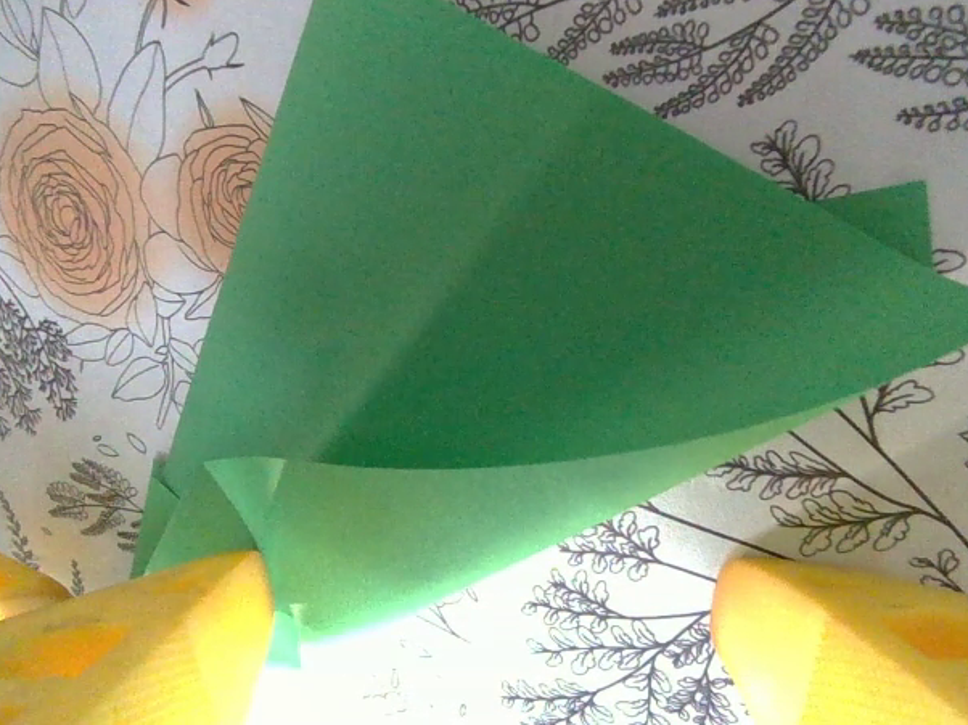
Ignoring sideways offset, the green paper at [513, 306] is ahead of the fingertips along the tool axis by 1 centimeter.
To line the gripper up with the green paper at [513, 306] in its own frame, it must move 4 centimeters up.
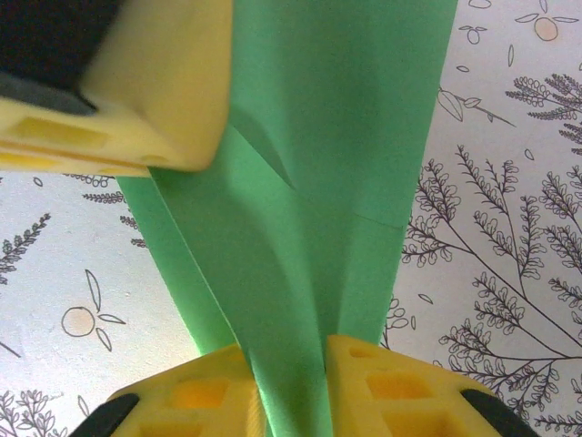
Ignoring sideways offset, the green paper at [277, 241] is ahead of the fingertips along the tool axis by 2 centimeters.
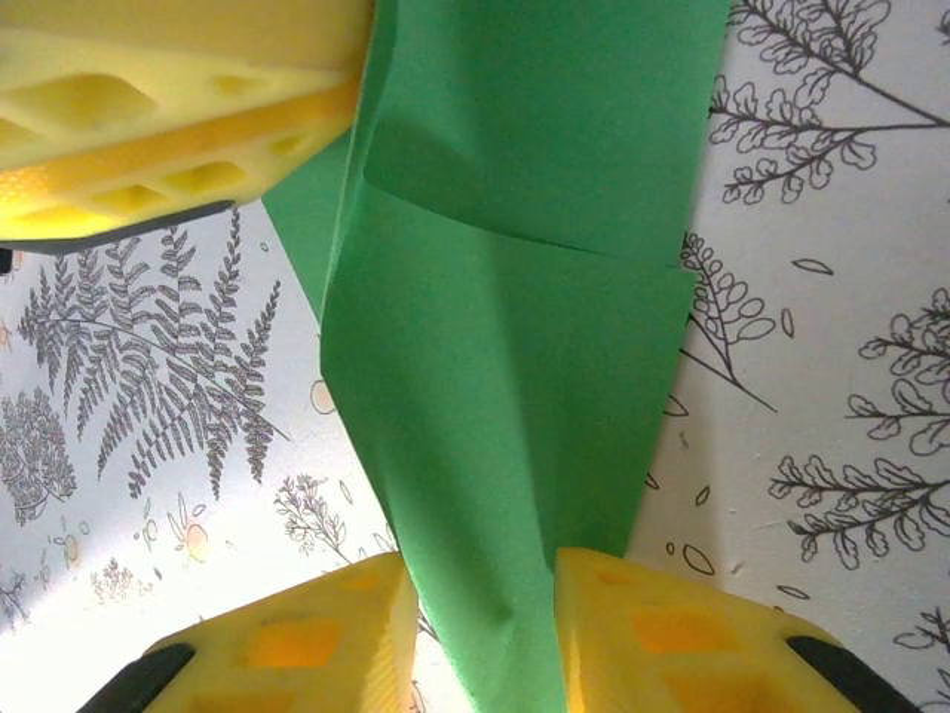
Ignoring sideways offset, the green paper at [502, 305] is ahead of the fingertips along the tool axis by 2 centimeters.
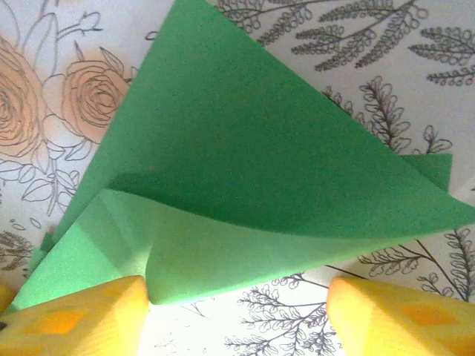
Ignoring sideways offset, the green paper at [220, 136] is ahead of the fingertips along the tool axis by 1 centimeter.
